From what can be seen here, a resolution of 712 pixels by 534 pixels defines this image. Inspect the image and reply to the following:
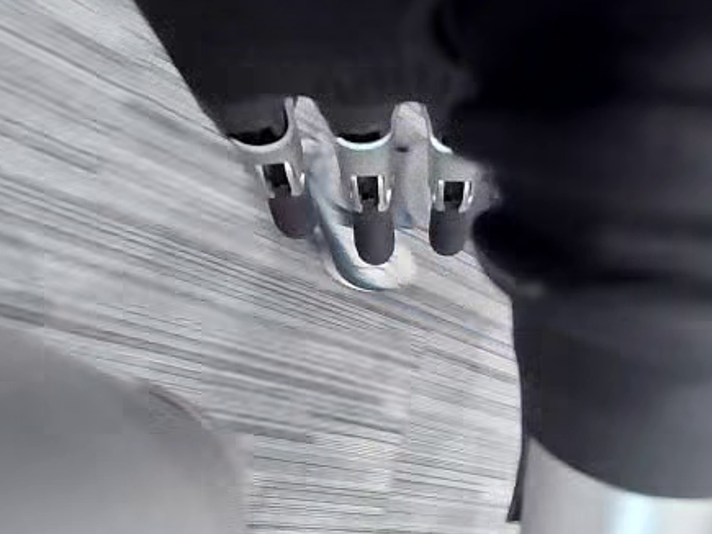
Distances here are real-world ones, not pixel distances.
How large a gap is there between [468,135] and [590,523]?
68 mm

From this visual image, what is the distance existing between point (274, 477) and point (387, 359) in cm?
21.1

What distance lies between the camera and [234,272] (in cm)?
60.7

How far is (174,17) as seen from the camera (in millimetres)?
84

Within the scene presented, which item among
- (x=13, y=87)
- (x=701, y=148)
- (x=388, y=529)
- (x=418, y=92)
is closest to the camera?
(x=701, y=148)

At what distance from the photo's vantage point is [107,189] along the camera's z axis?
55.6 cm

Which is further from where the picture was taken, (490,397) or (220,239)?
(490,397)

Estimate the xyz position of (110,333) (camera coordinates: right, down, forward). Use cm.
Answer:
(-24.7, 7.1, 54.6)

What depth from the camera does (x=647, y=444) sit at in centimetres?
6.9

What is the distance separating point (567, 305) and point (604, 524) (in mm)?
43

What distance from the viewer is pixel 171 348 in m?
0.570

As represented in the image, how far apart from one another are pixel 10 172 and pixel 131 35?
7.22 inches

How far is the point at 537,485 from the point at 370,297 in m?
0.607

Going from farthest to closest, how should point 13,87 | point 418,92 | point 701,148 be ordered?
point 13,87
point 418,92
point 701,148

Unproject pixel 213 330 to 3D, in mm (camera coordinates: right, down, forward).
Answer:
(-159, 75, 592)

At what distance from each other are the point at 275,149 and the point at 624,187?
12.1 cm

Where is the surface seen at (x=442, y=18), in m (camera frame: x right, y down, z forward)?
(0.012, -0.032, 0.069)

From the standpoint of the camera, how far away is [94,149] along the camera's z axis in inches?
21.87

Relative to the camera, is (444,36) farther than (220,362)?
No

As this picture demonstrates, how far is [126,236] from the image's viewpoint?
1.836 feet

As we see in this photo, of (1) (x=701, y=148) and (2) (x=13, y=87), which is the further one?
(2) (x=13, y=87)

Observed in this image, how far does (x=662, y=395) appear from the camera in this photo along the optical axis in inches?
2.59

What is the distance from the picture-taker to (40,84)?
1.782 feet
